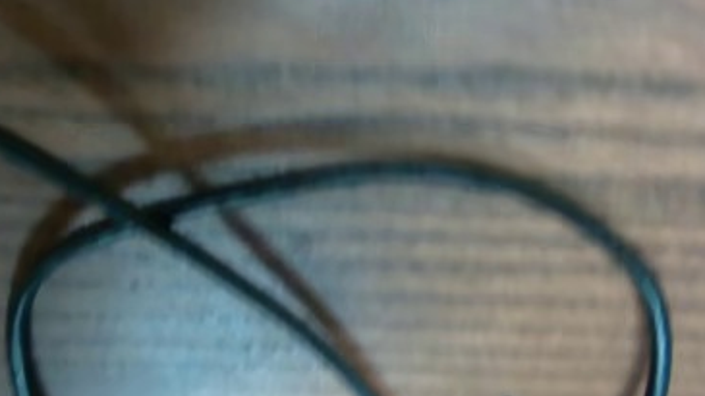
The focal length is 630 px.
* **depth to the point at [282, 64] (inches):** 4
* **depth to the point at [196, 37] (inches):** 4
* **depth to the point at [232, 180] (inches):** 5
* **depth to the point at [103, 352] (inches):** 5
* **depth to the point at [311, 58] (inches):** 4
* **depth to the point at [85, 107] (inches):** 4
